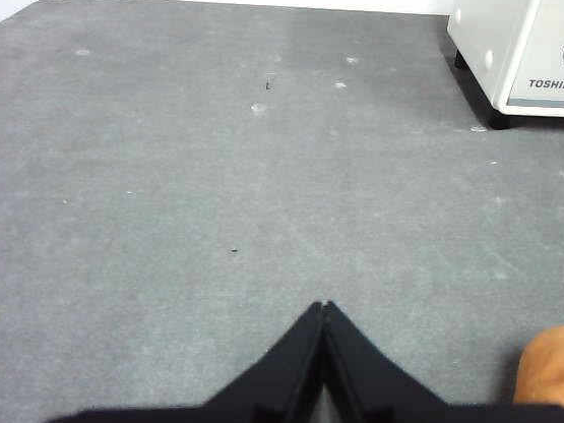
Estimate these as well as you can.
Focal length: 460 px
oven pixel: 544,41
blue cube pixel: blue cube not visible
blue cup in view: no
